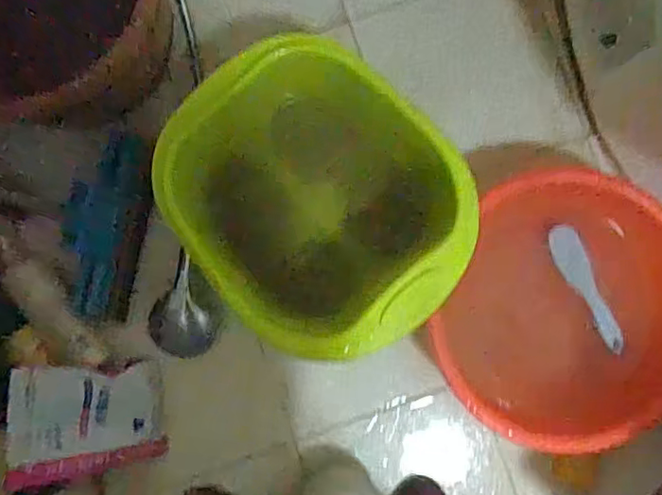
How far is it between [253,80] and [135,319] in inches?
16.35

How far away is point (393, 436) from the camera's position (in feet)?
3.101

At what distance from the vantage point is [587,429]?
0.921 m

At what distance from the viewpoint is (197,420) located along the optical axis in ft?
2.991

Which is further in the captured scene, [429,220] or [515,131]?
[515,131]

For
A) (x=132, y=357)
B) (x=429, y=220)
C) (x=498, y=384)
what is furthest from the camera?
(x=498, y=384)

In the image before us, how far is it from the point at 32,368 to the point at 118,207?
262 mm

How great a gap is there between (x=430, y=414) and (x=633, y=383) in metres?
0.308

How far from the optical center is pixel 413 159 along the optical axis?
0.737m

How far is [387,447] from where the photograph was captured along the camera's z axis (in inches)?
37.08

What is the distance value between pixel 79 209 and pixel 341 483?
58.3 cm

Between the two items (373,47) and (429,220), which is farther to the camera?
(373,47)

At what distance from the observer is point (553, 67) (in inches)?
37.38

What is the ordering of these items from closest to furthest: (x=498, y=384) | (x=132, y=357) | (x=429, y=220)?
(x=429, y=220), (x=132, y=357), (x=498, y=384)

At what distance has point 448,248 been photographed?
2.373 feet

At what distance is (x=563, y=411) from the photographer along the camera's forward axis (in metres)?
0.943

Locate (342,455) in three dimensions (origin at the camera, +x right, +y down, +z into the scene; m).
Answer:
(0.019, 0.331, 0.934)

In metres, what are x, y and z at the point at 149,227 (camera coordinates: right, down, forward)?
(-0.281, -0.032, 0.914)

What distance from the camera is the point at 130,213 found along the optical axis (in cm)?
90.5

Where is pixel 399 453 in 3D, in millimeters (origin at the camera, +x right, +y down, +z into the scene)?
(110, 331, 944)

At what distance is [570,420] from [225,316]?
1.873 ft

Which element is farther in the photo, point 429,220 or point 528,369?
point 528,369

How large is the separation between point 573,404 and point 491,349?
149 millimetres
